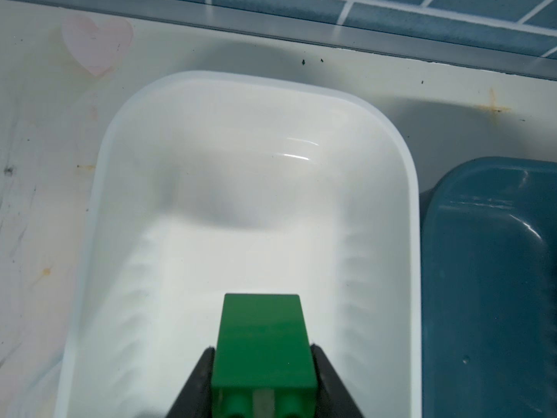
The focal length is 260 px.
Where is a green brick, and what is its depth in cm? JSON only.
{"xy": [261, 328], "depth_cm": 9.2}
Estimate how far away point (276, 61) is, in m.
0.216
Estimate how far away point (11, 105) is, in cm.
19.3
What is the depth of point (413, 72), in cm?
22.7
